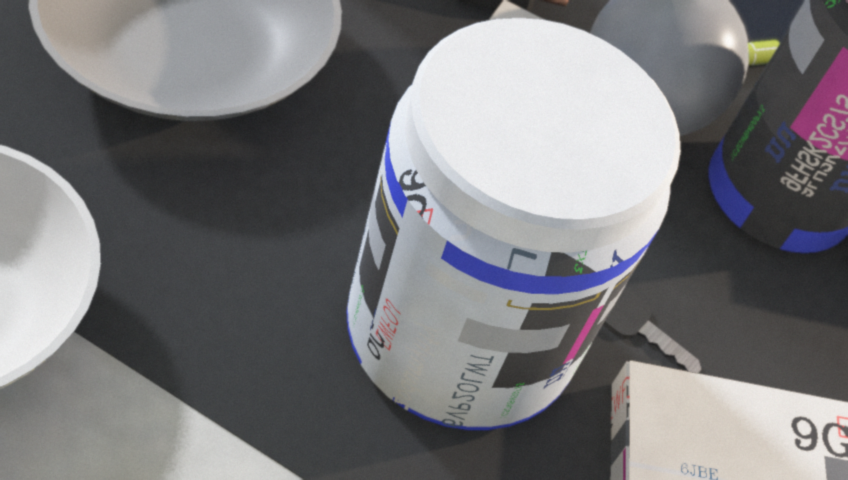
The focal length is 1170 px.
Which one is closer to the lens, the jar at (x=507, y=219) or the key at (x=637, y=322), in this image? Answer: the jar
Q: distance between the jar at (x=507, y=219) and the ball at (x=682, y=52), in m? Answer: roughly 0.176 meters
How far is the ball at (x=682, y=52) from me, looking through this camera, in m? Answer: roughly 0.459 meters
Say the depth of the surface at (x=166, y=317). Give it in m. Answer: roughly 0.415 meters
